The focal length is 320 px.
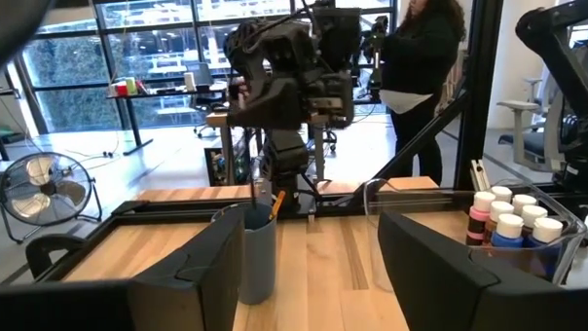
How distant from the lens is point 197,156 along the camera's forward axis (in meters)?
3.751

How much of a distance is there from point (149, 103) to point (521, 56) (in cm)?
465.1

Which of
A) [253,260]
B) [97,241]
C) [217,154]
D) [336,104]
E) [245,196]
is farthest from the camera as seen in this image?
[217,154]

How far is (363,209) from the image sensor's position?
64.1 cm

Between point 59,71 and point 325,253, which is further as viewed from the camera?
point 59,71

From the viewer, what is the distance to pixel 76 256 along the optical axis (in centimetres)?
54.4

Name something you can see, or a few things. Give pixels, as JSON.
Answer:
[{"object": "person", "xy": [421, 59]}]

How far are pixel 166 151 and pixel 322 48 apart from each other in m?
3.980

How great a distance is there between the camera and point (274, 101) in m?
0.344

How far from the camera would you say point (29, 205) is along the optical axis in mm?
2229

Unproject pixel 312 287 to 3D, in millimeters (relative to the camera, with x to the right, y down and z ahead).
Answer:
(26, 177, 454)

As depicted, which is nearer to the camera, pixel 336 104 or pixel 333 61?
pixel 336 104

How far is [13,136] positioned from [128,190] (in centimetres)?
230.4

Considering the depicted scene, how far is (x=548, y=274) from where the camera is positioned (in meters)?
0.386

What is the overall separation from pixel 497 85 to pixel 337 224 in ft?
13.287

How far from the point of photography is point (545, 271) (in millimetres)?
385

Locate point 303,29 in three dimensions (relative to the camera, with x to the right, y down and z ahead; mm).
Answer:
(10, -151, 354)

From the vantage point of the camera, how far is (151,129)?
173.92 inches
